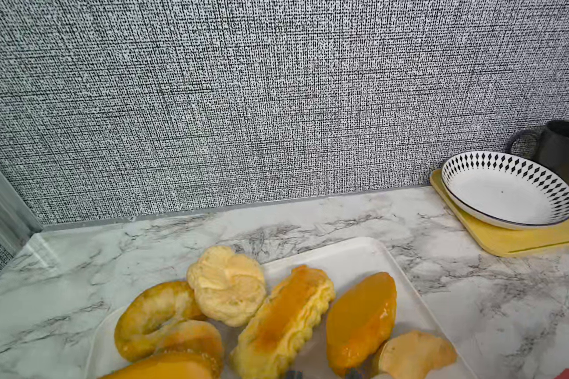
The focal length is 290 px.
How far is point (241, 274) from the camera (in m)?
0.351
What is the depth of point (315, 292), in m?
0.319
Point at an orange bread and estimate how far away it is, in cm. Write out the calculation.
Position in the image: (363, 313)
Edges: (327, 354), (395, 286)
Span in the image = √((395 - 327)² + (354 - 286)²) = 96 px
Real span ≈ 9.6 cm
Depth = focal length · real span / span in the image = 290 · 9.6 / 96 = 29.0 cm
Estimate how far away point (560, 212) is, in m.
0.448
